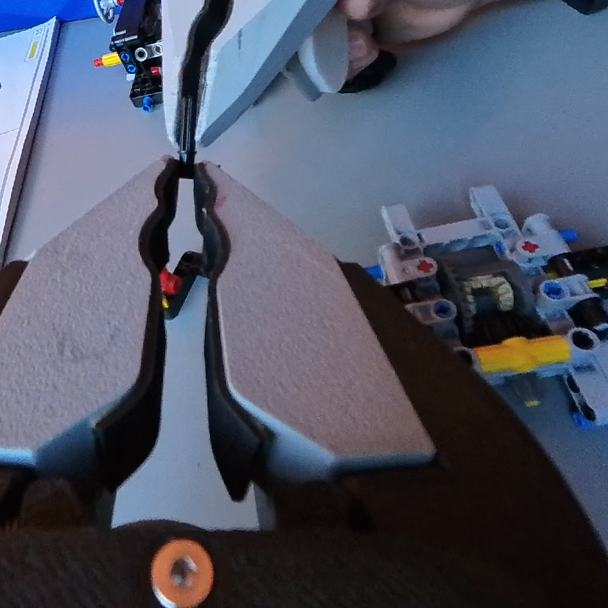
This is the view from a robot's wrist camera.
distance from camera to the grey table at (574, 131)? Roughly 23.7 centimeters.
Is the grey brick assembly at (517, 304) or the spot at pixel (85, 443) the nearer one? The spot at pixel (85, 443) is closer.
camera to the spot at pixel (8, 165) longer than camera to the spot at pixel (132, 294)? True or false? True
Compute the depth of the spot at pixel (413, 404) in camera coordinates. Around 7.9 centimeters.
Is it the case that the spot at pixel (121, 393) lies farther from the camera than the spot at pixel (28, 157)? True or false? False
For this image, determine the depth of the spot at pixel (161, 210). Close to 10.3 centimeters.
